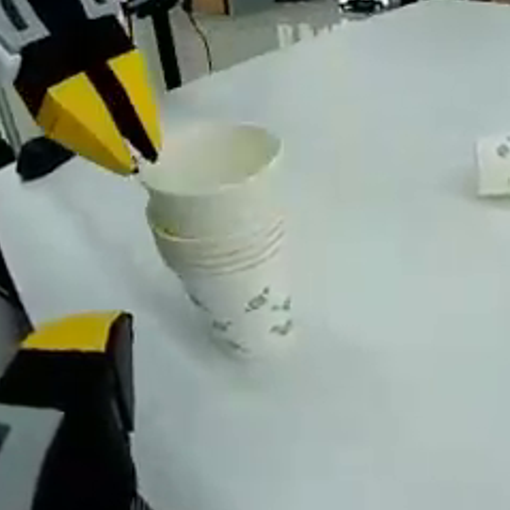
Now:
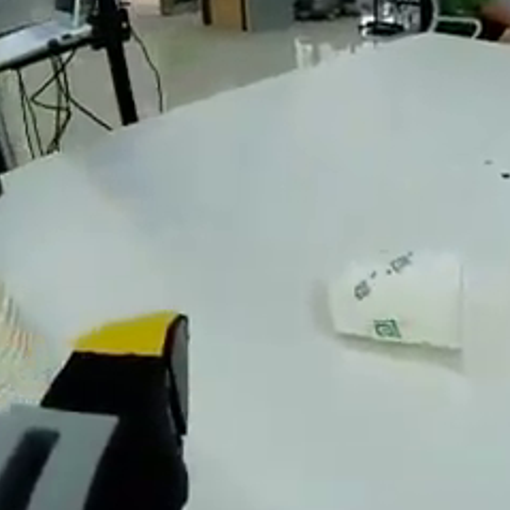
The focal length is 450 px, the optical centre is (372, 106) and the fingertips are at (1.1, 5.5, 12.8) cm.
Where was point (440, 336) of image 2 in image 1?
out of view
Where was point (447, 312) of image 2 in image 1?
out of view
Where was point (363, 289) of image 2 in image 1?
[504, 149]
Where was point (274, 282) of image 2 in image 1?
[406, 173]
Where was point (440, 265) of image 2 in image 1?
out of view
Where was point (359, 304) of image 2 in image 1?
[502, 161]
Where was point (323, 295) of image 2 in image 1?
[463, 168]
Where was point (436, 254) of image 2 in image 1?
out of view
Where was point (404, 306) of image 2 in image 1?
out of view
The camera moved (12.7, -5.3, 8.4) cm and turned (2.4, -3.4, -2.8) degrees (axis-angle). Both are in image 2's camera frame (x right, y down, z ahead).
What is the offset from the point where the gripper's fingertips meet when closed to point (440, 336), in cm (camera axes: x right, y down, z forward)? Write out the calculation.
Match in image 1: out of view, so can't triangulate
Depth ≈ 23.5 cm
Right of the camera ≈ 4.0 cm
Down from the camera ≈ 13.4 cm
Offset = (right, down, depth) - fingertips = (4.0, 13.4, 23.5) - (1.1, 5.5, 12.8) = (2.9, 7.9, 10.7) cm
Between the fingers? no
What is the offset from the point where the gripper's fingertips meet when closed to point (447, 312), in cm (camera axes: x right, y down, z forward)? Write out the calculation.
Match in image 1: out of view, so can't triangulate
Depth ≈ 23.1 cm
Right of the camera ≈ 4.2 cm
Down from the camera ≈ 11.6 cm
Offset = (right, down, depth) - fingertips = (4.2, 11.6, 23.1) - (1.1, 5.5, 12.8) = (3.1, 6.1, 10.3) cm
Between the fingers? no
